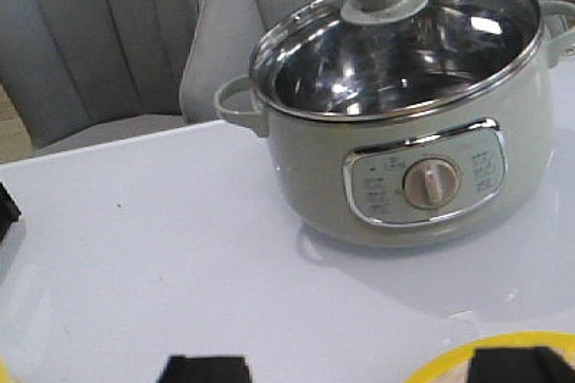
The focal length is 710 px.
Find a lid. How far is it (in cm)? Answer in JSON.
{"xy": [425, 25], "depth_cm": 54.5}
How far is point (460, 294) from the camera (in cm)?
54.4
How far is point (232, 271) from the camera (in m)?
0.62
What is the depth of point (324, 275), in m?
0.59
